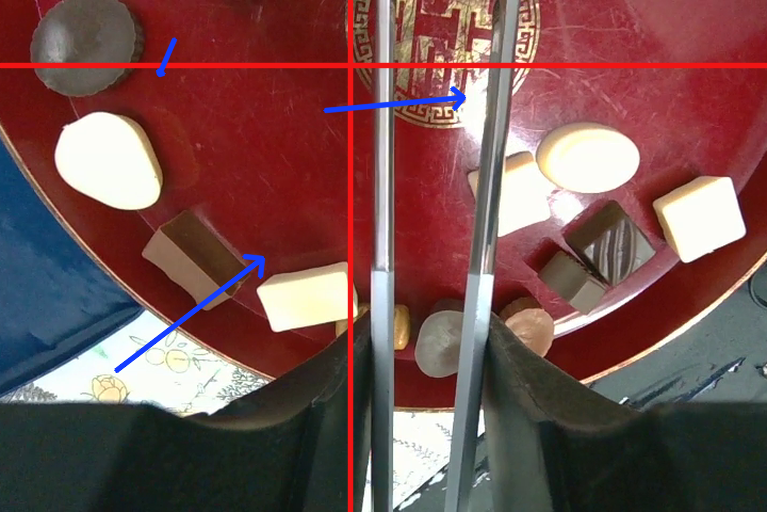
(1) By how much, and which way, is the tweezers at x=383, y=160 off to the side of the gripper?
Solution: left by 1.2 cm
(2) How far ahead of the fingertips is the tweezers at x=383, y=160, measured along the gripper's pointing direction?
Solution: approx. 1.2 cm
